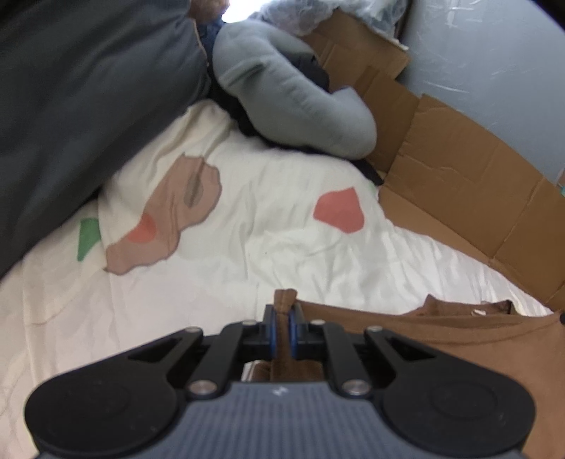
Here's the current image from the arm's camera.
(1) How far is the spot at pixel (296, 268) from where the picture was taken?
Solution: That's 22.3 centimeters.
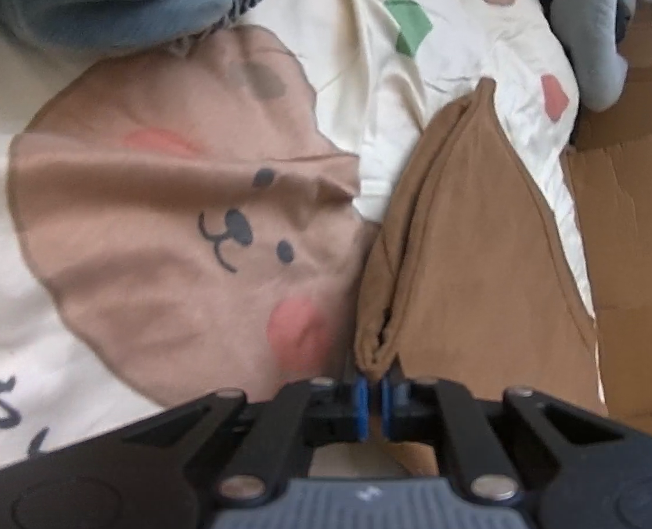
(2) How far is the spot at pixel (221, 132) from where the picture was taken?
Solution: That's 16.6 centimeters.
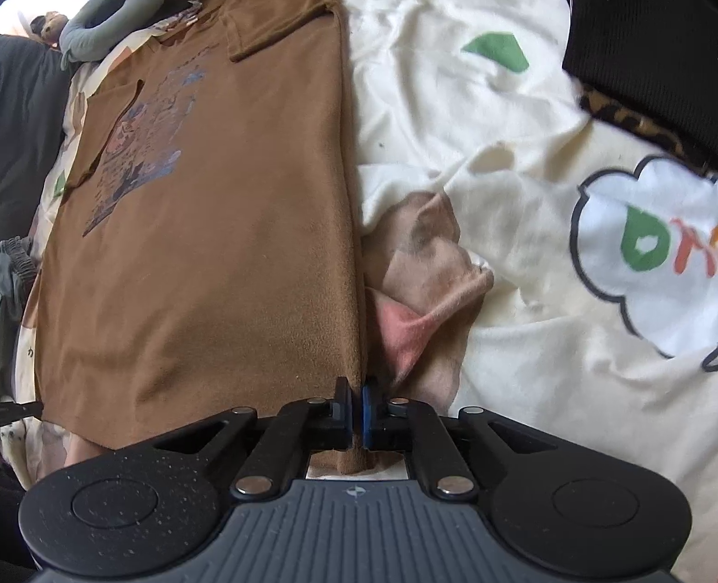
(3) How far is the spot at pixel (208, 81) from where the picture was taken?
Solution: That's 29.7 centimeters.
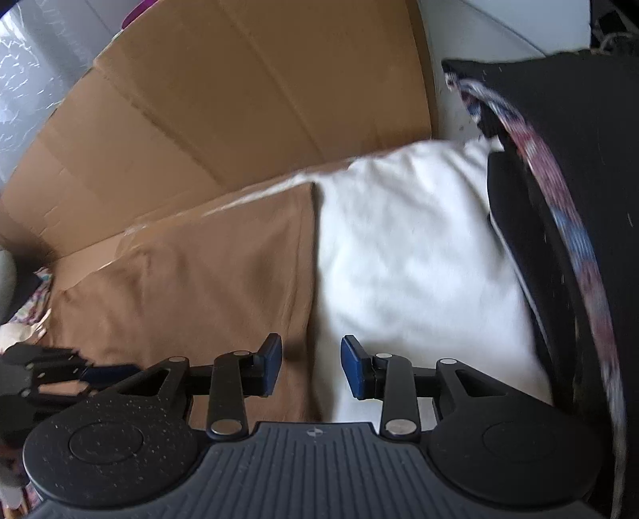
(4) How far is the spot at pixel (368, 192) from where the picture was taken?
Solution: That's 19.0 centimeters.
